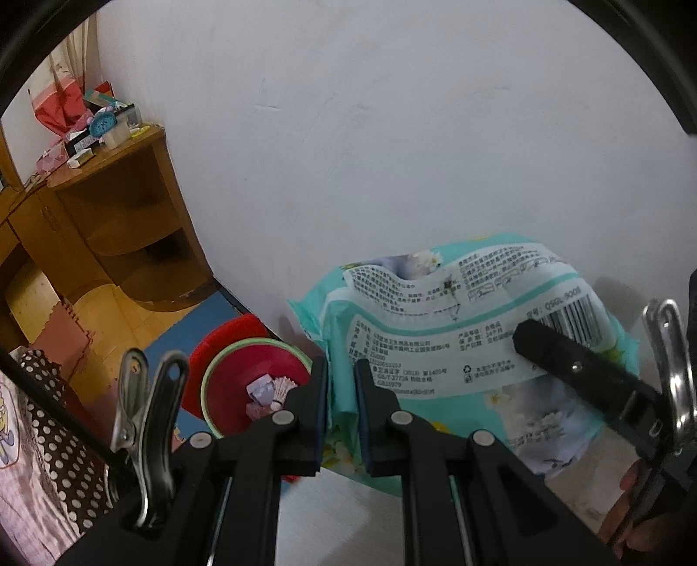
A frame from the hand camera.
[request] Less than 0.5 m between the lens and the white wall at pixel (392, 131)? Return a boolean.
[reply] true
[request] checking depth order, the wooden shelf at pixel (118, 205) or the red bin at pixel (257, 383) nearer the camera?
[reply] the red bin
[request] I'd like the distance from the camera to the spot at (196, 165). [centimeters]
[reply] ~56.1 cm
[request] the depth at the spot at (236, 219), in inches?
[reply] ~23.8 in
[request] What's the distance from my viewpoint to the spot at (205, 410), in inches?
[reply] ~17.5 in
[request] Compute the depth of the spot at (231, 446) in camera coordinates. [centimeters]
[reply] ~7.1 cm
